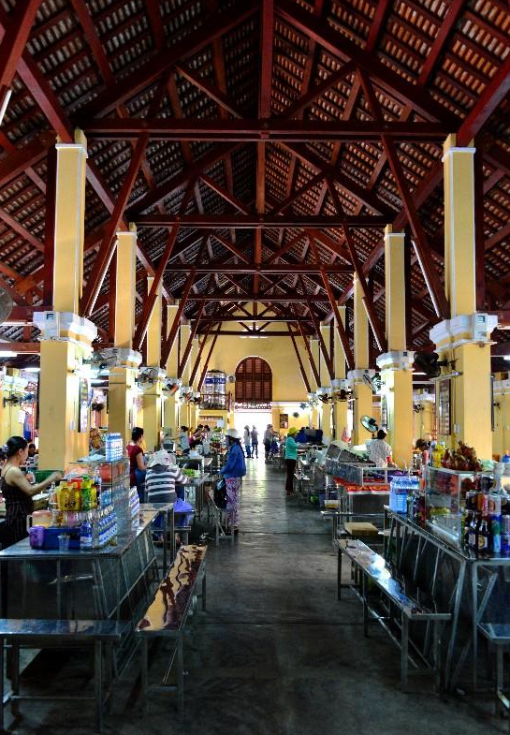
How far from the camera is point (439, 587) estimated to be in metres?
4.96

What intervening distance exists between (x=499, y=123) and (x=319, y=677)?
8.35 meters

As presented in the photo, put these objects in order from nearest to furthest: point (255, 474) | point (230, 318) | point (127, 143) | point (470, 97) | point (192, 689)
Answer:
point (192, 689), point (470, 97), point (127, 143), point (255, 474), point (230, 318)

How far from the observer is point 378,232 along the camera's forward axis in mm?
16212

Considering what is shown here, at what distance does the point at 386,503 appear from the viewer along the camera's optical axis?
30.9 feet

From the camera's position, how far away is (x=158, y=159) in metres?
13.4

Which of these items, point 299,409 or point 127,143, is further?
point 299,409

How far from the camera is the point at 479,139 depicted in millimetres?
9360

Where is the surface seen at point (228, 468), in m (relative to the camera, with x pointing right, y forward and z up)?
(-0.40, 9.39, -1.54)

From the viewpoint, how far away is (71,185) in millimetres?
9288

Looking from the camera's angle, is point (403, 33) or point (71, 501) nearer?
point (71, 501)

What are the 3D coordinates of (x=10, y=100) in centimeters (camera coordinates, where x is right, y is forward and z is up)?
(-361, 916, 394)

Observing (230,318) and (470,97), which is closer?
(470,97)

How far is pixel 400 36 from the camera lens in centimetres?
938

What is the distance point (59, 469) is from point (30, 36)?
5799 mm

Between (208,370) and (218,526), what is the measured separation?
82.8 feet

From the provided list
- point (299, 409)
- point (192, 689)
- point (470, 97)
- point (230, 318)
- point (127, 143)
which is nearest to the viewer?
point (192, 689)

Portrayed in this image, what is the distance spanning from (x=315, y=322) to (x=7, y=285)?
37.2ft

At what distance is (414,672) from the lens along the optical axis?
172 inches

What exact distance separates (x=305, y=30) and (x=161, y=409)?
1042 centimetres

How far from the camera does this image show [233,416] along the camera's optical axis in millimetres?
34804

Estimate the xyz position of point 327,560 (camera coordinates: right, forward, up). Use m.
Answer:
(0.98, 8.29, -2.59)

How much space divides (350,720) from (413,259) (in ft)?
46.5
